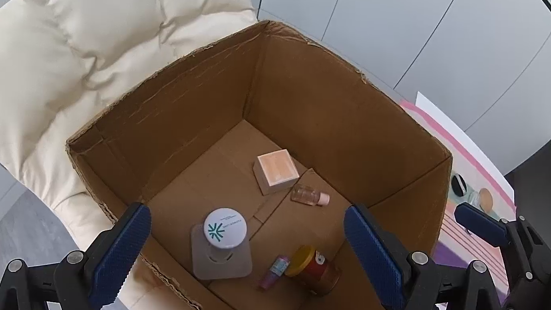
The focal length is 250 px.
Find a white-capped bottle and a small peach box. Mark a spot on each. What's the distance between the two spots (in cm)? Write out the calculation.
White-capped bottle: pixel (225, 233), depth ≈ 30.3 cm
Small peach box: pixel (275, 170), depth ≈ 36.1 cm
Offset across the image ≈ 10.4 cm
Depth offset = 36.1 − 30.3 = 5.8 cm
Distance = √(offset across the image² + depth offset²) = √(10.4² + 5.8²) = 11.9 cm
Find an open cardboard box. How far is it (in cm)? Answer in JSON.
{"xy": [328, 91], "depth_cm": 30.0}
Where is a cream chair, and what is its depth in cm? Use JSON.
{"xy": [88, 47], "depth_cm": 27.4}
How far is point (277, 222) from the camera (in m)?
0.367
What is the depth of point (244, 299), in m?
0.294
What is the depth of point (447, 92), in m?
0.883
